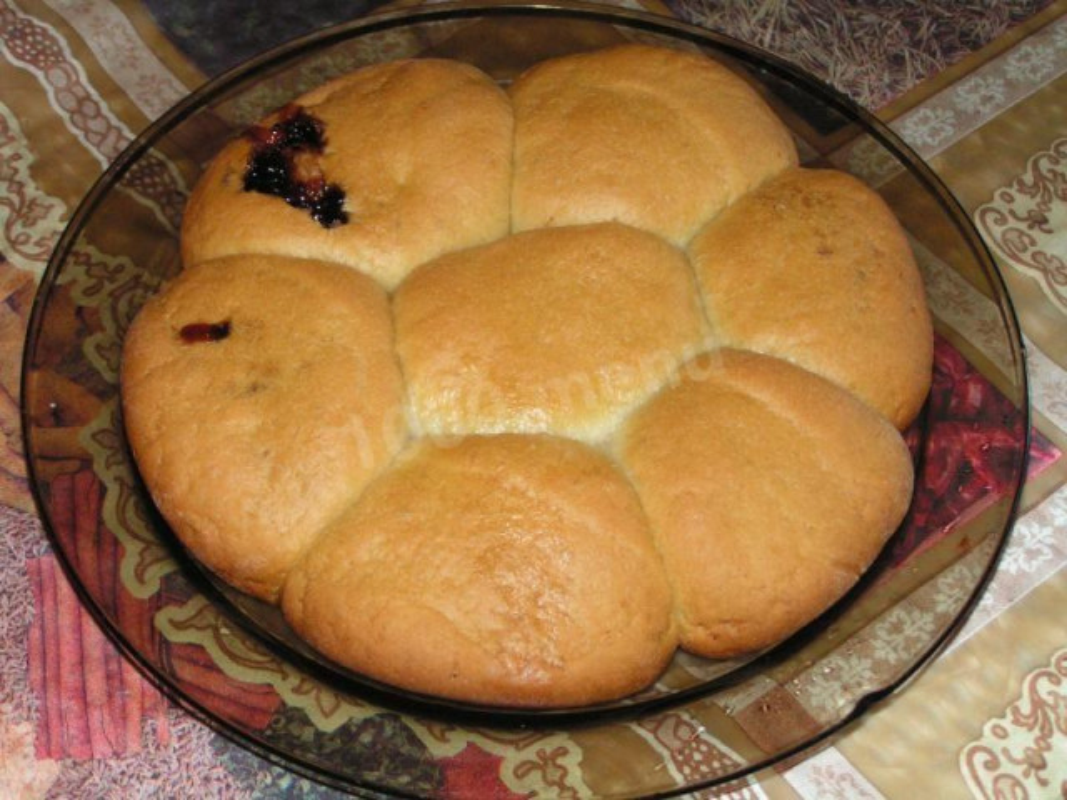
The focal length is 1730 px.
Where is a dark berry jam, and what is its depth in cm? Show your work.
Location: (289, 170)
Endpoints: (265, 125), (330, 227)
Span in the image = sqrt((330 - 265)^2 + (227 - 125)^2) = 121 px
Real span ≈ 3.8 cm
Distance = focal length * real span / span in the image = 1730 * 3.8 / 121 = 54.3 cm
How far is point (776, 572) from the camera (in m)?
0.485
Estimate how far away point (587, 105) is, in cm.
55.4
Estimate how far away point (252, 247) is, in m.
0.531
